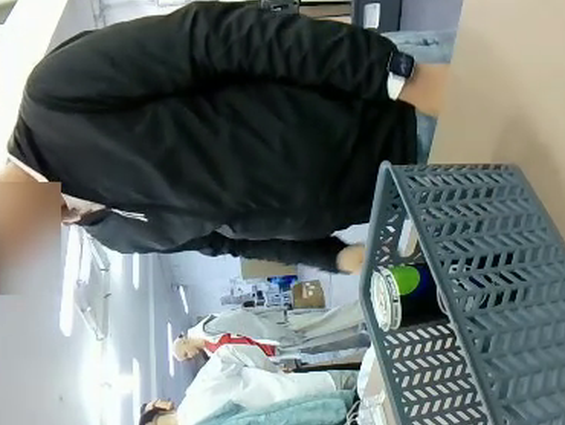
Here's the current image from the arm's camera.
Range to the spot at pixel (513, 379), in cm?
35.0 centimetres

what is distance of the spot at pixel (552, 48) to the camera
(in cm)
43.6 centimetres

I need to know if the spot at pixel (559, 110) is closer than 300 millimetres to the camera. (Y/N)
N

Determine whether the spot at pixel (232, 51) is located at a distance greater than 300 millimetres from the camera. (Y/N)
Y

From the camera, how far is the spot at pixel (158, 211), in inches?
34.5 inches

